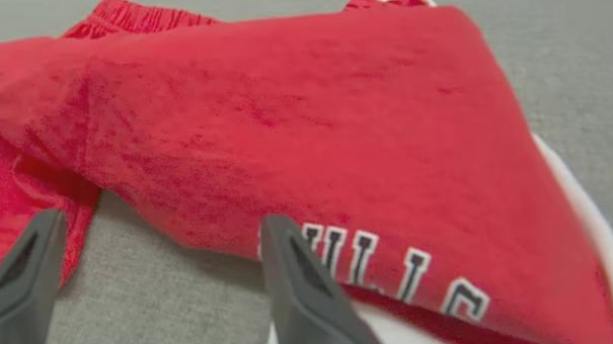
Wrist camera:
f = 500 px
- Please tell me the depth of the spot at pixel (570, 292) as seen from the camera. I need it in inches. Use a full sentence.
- The spot at pixel (570, 292) sits 5.3 in from the camera.
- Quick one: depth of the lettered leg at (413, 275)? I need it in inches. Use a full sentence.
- The z-distance from the camera to the lettered leg at (413, 275) is 5.4 in.
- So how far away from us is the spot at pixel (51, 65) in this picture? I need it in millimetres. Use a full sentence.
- The camera sees the spot at pixel (51, 65) at a depth of 165 mm.
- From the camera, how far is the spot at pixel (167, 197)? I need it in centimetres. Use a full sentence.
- The spot at pixel (167, 197) has a depth from the camera of 15.9 cm.
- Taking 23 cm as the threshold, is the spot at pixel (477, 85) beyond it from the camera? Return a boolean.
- False
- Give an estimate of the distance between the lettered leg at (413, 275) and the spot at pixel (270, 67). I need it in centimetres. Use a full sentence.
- The direct distance between the lettered leg at (413, 275) and the spot at pixel (270, 67) works out to 7.3 cm.
